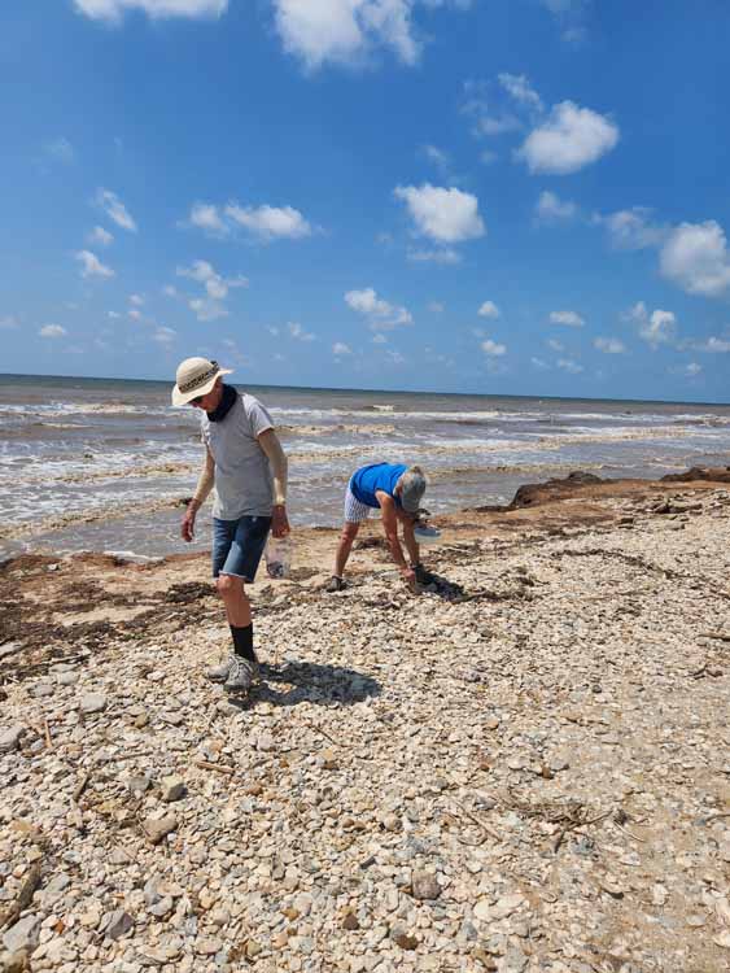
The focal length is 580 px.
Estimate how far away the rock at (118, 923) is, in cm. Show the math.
Edges: (128, 912), (107, 938)
Real size ≈ 14.7 cm
Size in pixels = √((128 − 107)² + (938 − 912)²) = 33 px
Distance from the camera = focal length × real size ÷ size in pixels = 580 × 14.7 ÷ 33 = 258.4 cm
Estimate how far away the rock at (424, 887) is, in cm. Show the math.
Edges: (410, 887), (441, 887)
Real size ≈ 14.2 cm
Size in pixels = 441 − 410 = 31 px
Distance from the camera = focal length × real size ÷ size in pixels = 580 × 14.2 ÷ 31 = 265.7 cm
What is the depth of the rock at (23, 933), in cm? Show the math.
Edges: (2, 936), (39, 935)
Real size ≈ 16.1 cm
Size in pixels = √((39 − 2)² + (936 − 935)²) = 37 px
Distance from the camera = focal length × real size ÷ size in pixels = 580 × 16.1 ÷ 37 = 252.4 cm
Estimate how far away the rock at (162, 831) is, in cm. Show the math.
Edges: (143, 834), (177, 823)
Real size ≈ 18.5 cm
Size in pixels = √((177 − 143)² + (834 − 823)²) = 36 px
Distance from the camera = focal length × real size ÷ size in pixels = 580 × 18.5 ÷ 36 = 298.1 cm
